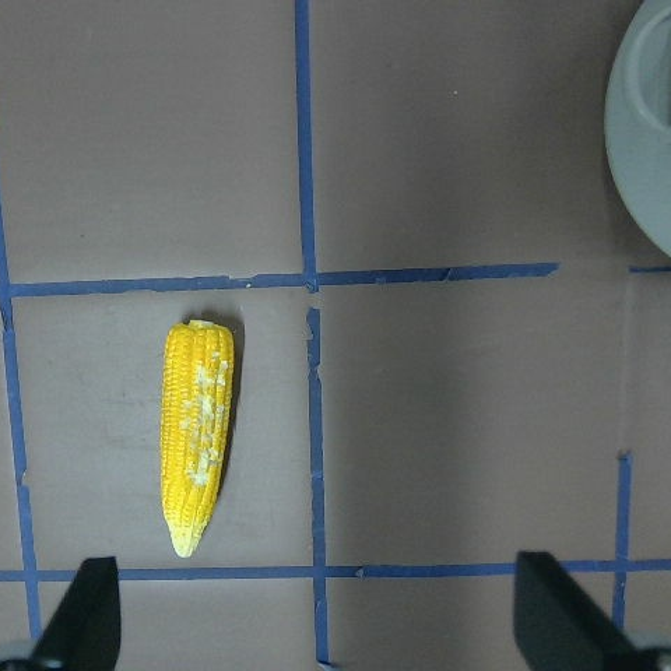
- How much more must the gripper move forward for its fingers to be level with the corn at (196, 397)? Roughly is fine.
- 30 cm more.
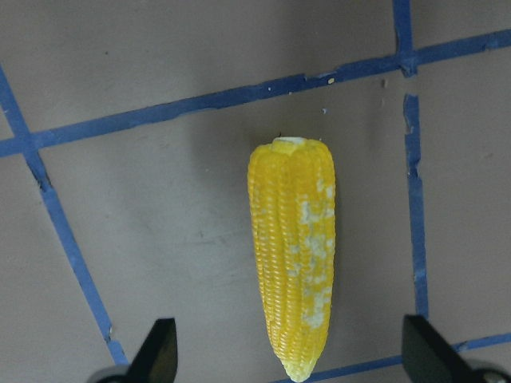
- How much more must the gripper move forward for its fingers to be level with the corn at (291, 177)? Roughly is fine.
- 4 cm more.
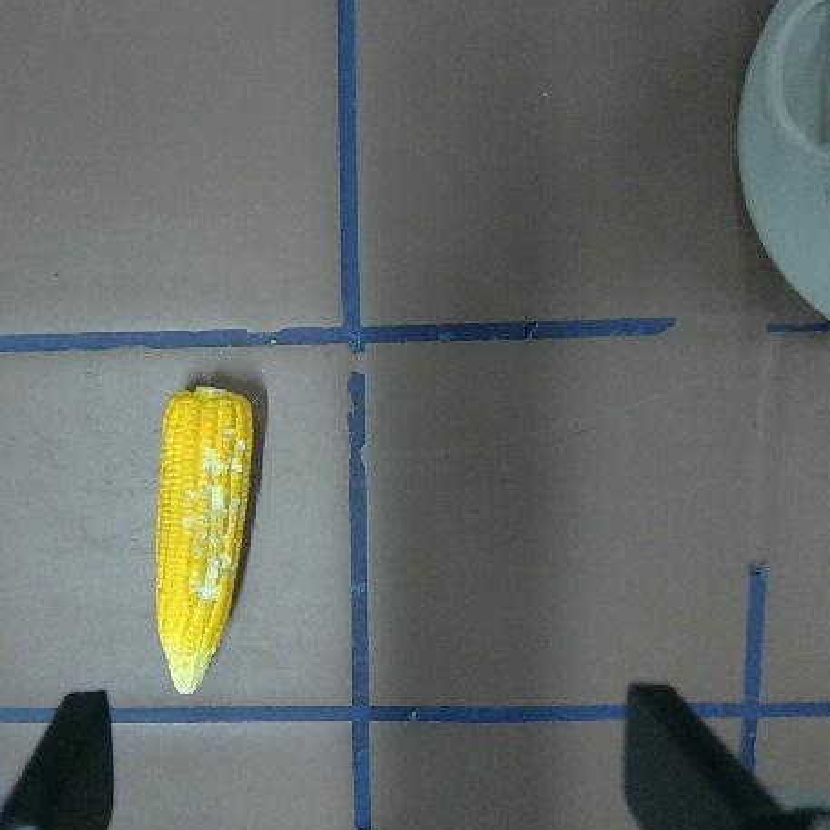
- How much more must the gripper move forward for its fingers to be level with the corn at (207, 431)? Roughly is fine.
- 30 cm more.
